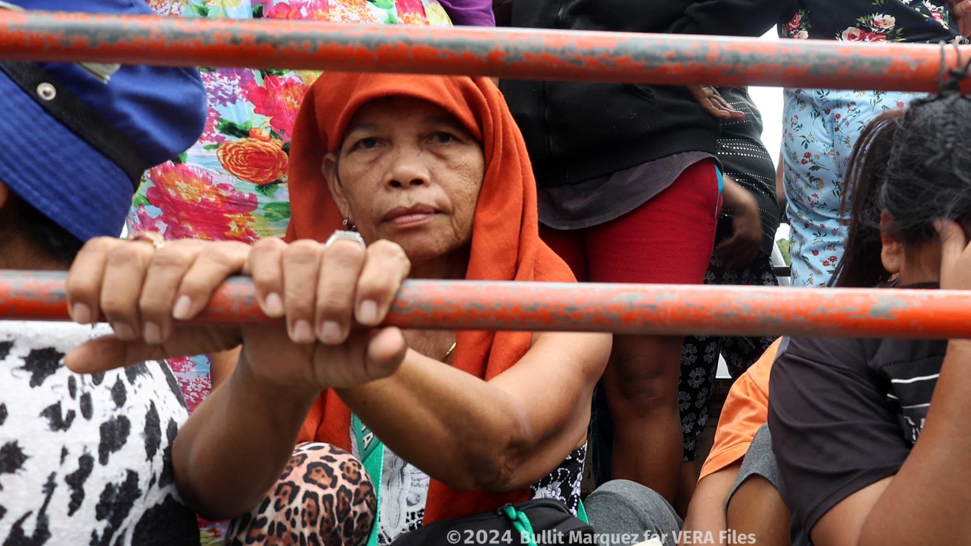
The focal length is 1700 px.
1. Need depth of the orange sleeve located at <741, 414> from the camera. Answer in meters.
Around 2.32 m
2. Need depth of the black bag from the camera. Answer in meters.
Around 1.91 m
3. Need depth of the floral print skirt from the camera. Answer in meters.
Around 2.22 m
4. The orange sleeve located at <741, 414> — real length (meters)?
Around 0.22 m
